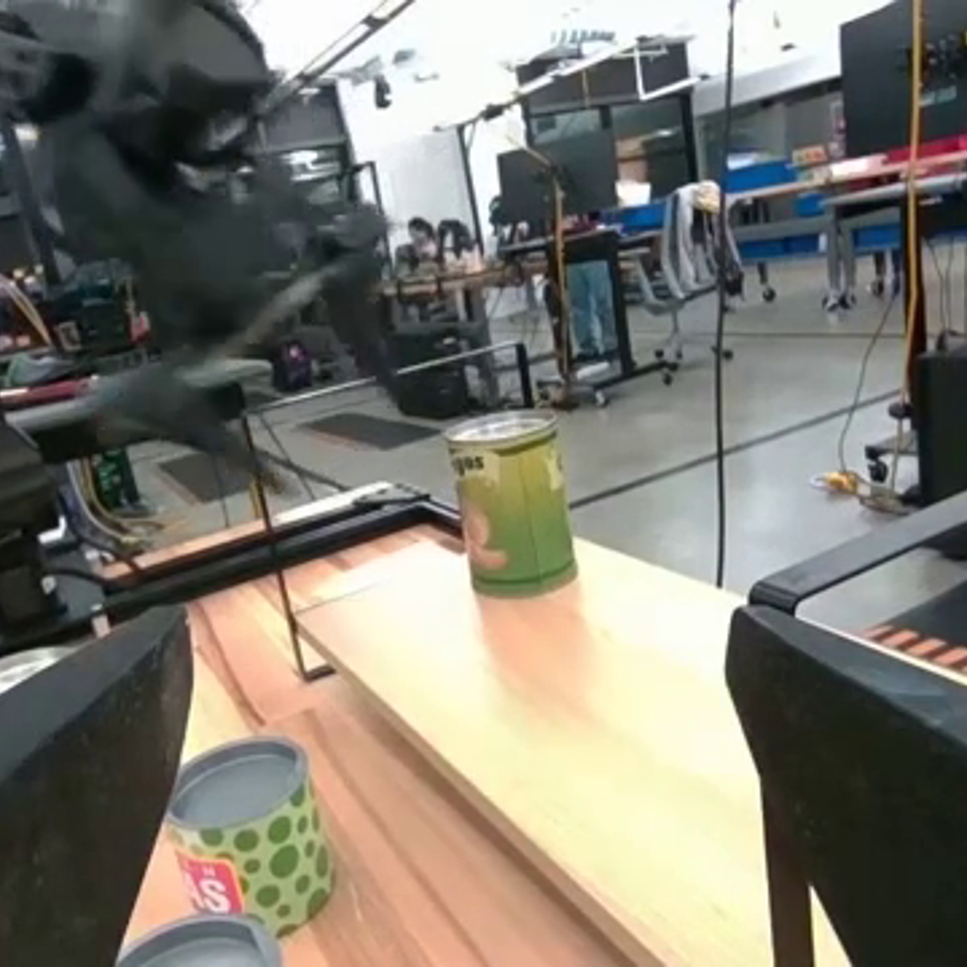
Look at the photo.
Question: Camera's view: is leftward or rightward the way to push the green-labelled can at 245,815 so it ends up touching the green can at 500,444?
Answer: rightward

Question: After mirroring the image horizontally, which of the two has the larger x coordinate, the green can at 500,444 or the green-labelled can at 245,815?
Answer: the green-labelled can

